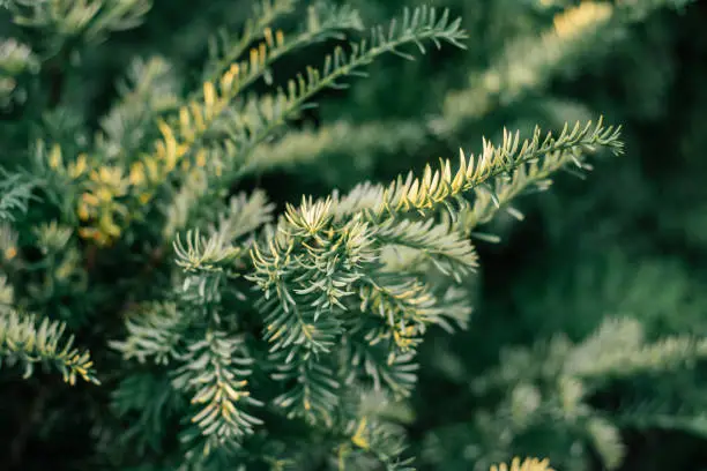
[request] Verify: width of the curved branch sprig @ (476,171) > 6 cm? True or false?
[reply] false
[request] distance from camera to the curved branch sprig @ (476,171)? [cm] Roughly is fine. Digits only.
[reply] 50
